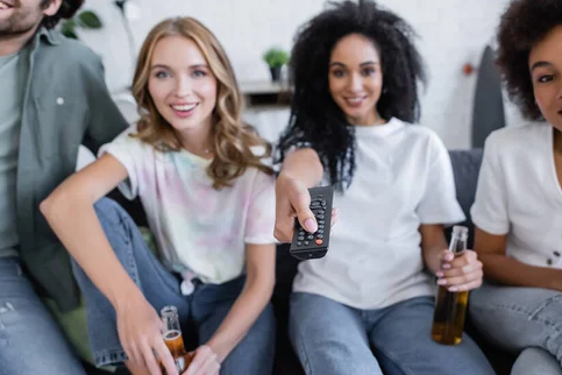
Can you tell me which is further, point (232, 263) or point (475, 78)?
point (475, 78)

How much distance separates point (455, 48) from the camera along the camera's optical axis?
3.01 meters

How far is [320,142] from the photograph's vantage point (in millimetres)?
1277

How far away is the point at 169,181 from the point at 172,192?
3 centimetres

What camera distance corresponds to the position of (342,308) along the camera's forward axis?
3.86 ft

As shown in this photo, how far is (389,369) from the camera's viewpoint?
3.59 feet

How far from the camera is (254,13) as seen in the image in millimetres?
2903

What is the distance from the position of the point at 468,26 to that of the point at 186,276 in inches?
95.9

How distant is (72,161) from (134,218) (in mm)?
227

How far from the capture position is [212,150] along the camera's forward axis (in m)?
1.29

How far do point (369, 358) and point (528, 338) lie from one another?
1.07 feet

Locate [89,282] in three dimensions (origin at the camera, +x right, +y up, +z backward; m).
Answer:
(-0.42, -0.21, -1.15)

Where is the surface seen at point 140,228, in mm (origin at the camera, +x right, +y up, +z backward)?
(-362, -106, -1348)

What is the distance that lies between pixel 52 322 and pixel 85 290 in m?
0.14

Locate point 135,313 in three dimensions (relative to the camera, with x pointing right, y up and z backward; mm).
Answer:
(-299, -260, -1077)

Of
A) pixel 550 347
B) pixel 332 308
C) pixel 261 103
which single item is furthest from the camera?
pixel 261 103

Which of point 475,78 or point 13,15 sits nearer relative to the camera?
point 13,15

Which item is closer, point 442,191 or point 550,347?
point 550,347

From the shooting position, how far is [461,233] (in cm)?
106

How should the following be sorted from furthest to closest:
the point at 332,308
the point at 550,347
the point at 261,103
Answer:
1. the point at 261,103
2. the point at 332,308
3. the point at 550,347

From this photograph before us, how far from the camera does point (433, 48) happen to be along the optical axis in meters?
3.01

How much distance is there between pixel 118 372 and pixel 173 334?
11.6 inches

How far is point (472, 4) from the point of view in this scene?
2.93 metres
